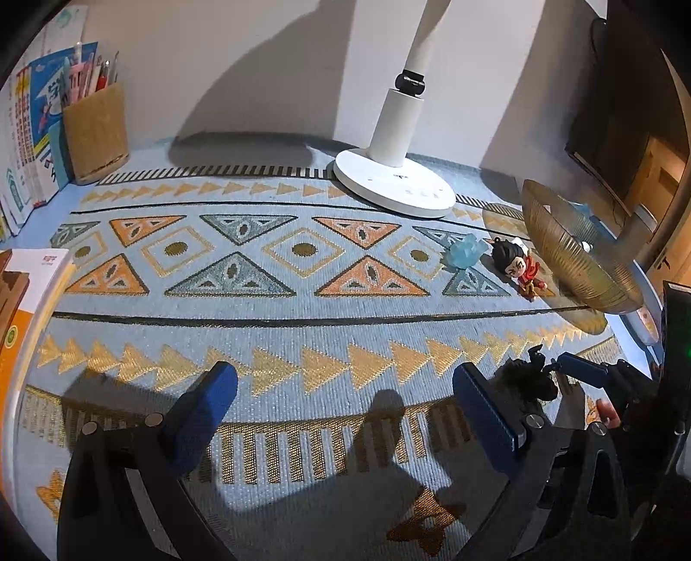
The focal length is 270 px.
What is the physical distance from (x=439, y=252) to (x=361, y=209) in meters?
0.085

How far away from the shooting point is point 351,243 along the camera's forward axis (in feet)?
0.702

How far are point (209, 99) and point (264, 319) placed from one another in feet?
1.081

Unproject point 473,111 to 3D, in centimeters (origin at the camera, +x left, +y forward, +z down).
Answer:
(-21.4, 32.2, -28.7)

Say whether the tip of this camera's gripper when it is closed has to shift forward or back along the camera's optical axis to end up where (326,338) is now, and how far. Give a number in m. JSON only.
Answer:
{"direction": "forward", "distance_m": 0.020}

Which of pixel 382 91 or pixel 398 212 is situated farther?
pixel 382 91

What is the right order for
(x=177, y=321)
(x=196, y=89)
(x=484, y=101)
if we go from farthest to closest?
(x=484, y=101) > (x=196, y=89) > (x=177, y=321)

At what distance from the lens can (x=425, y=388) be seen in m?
0.141

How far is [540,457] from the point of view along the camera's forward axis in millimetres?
48

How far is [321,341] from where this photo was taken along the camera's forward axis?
14.8 centimetres

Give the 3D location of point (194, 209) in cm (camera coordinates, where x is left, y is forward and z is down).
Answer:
(13.1, 20.3, -7.0)

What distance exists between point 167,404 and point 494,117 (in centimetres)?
54.0

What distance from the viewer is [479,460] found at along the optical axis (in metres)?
0.113

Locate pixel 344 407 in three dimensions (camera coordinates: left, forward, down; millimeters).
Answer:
(-1, 125, 60)

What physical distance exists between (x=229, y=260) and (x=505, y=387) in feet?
0.696

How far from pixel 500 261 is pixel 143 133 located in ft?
1.645

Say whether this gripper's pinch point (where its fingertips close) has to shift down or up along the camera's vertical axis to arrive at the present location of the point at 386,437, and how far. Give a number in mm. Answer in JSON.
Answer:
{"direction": "down", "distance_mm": 40}

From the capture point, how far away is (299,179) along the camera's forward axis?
271 millimetres

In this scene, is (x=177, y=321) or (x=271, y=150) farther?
(x=271, y=150)

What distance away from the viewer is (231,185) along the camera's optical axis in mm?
238

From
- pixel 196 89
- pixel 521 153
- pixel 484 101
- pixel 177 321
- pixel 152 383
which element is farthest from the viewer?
pixel 521 153

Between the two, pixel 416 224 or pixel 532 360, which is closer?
pixel 532 360

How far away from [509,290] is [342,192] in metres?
0.199

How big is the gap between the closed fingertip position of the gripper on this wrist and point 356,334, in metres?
0.028

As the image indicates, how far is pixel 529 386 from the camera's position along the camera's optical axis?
0.145m

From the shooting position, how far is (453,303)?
0.193 metres

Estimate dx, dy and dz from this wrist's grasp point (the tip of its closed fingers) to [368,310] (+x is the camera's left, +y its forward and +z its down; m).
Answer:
(-0.017, 0.040, -0.020)
